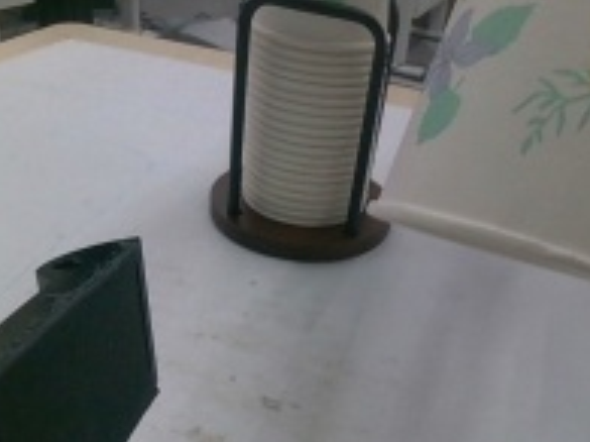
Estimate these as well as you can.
estimated 3D distance, pixel <4, 364> to the cup at <549, 83> = 4.5 inches
closer to camera (pixel <552, 104> vs pixel <92, 189>) = Pixel <552, 104>
viewer distance to the cup at <549, 83> = 5.2 inches
